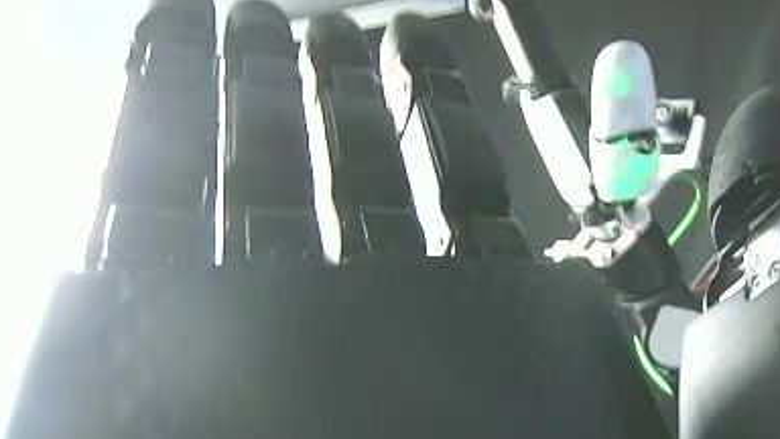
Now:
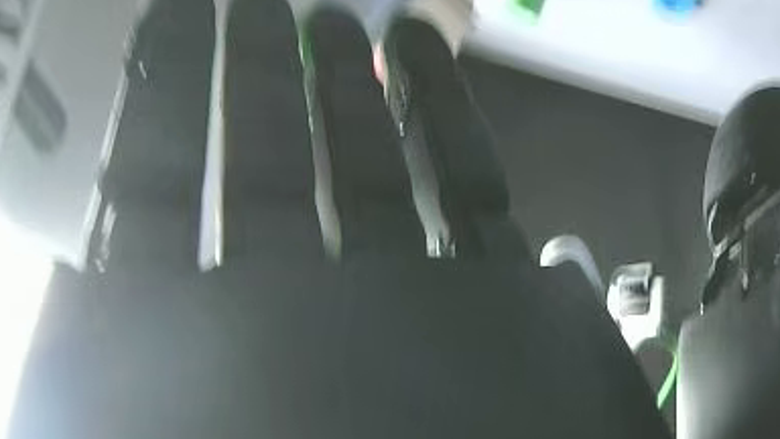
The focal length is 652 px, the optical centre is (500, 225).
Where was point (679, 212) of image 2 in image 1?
[712, 60]
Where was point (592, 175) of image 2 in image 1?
[627, 7]
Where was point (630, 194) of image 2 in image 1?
[665, 33]
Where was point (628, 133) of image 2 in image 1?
out of view
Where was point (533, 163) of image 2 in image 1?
out of view
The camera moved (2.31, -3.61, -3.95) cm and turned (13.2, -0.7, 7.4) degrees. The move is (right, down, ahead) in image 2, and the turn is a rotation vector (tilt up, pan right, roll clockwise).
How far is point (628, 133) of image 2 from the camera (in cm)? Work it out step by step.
Match in image 1: out of view, so can't triangulate
Estimated depth ≈ 98.5 cm
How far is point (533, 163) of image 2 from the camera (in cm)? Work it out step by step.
Match in image 1: out of view, so can't triangulate
Estimated depth ≈ 97.7 cm
